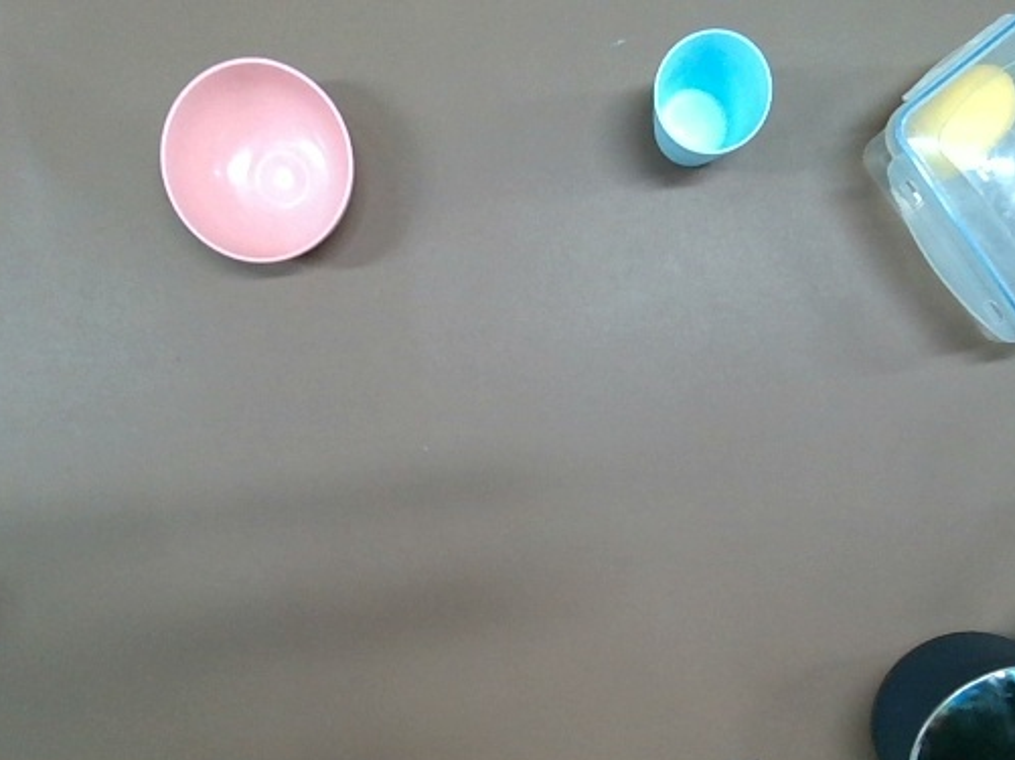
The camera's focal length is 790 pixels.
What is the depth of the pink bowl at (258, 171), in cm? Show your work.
Actual size ≈ 13.4 cm
Opposite edges: (189, 228), (324, 93)
Size in pixels = √((324 - 189)² + (228 - 93)²) = 191 px
Distance from the camera = focal length · actual size / size in pixels = 790 · 13.4 / 191 = 55.4 cm
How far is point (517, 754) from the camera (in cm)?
67.2
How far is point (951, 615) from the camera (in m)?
0.645
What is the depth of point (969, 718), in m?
0.624
